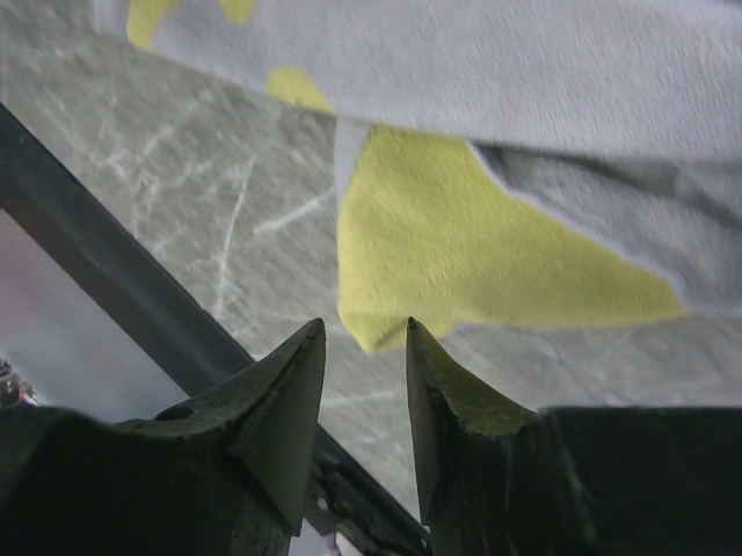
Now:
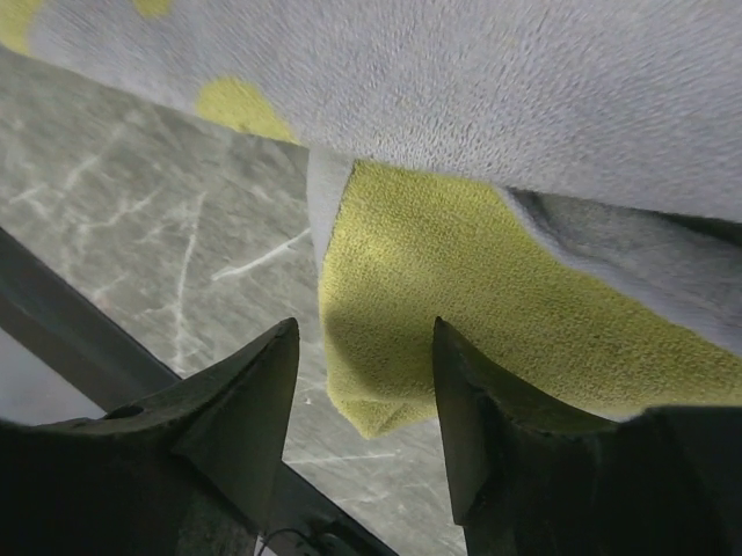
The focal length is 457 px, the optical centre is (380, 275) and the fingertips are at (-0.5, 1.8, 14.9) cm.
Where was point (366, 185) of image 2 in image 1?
[377, 144]
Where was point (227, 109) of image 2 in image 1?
[286, 88]
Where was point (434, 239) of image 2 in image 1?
[426, 188]
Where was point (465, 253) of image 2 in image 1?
[448, 200]
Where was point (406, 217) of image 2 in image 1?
[407, 170]
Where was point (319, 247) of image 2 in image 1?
[340, 200]
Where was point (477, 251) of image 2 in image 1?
[459, 198]
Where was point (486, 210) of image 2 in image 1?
[467, 166]
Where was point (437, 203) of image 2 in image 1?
[429, 159]
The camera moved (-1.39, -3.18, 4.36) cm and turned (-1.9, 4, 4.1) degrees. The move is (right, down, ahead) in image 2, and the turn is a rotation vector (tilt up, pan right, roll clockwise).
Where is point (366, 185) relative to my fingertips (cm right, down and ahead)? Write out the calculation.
Match in image 1: (377, 144)
Lens distortion: small
Corrected for the turn = (377, 144) rotated by (1.9, -4, -4.1) degrees = (335, 129)
Disparity in y = 129 − 185 = -56 px
Pixels from centre = 129 − 275 = -146 px
Depth = (focal length × move down − pixels from centre × move ahead) ÷ disparity = (457 × (-3.18) − (-146) × 4.36) ÷ (-56) = (-1453.26 − (-636.56)) ÷ (-56) = -816.7 ÷ (-56) = 14.6 cm
Right of the camera = (x − centre x) × depth ÷ focal length = (366 − 380) × 14.6 ÷ 457 = -0.4 cm
Down from the camera = (y − centre y) × depth ÷ focal length = (185 − 275) × 14.6 ÷ 457 = -2.9 cm
From the fingertips = (right, down, depth) − fingertips = (-0.4, -2.9, 14.6) − (-0.5, 1.8, 14.9) = (0.1, -4.7, -0.3) cm
Would the fingertips close on that exact spot? no
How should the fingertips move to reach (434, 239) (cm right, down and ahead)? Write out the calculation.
Match in image 1: (426, 188)
Lens distortion: small
Corrected for the turn = (426, 188) rotated by (1.9, -4, -4.1) degrees = (387, 171)
Disparity in y = 171 − 239 = -68 px
Pixels from centre = 171 − 275 = -104 px
Depth = (focal length × move down − pixels from centre × move ahead) ÷ disparity = (457 × (-3.18) − (-104) × 4.36) ÷ (-68) = (-1453.26 − (-453.44)) ÷ (-68) = -999.82 ÷ (-68) = 14.7 cm
Right of the camera = (x − centre x) × depth ÷ focal length = (434 − 380) × 14.7 ÷ 457 = 1.7 cm
Down from the camera = (y − centre y) × depth ÷ focal length = (239 − 275) × 14.7 ÷ 457 = -1.2 cm
From the fingertips = (right, down, depth) − fingertips = (1.7, -1.2, 14.7) − (-0.5, 1.8, 14.9) = (2.2, -3.0, -0.2) cm
Would the fingertips close on that exact spot? no
